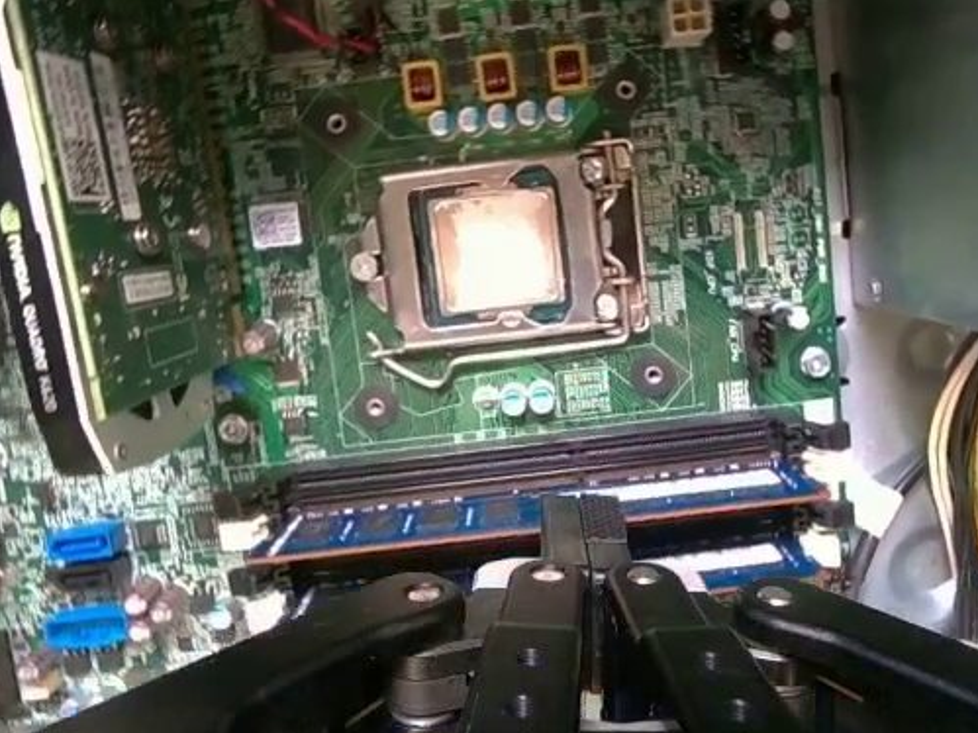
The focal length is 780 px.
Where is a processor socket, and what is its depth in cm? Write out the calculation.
Pixel: (506, 251)
Opposite edges: (368, 288), (641, 245)
Size in pixels = √((641 − 368)² + (288 − 245)²) = 276 px
Real size ≈ 7.2 cm
Distance = focal length × real size / size in pixels = 780 × 7.2 / 276 = 20.3 cm
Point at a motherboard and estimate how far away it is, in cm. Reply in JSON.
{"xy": [424, 138], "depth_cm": 20.0}
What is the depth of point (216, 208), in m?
0.19
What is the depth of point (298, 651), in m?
0.10
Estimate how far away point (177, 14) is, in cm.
18.6
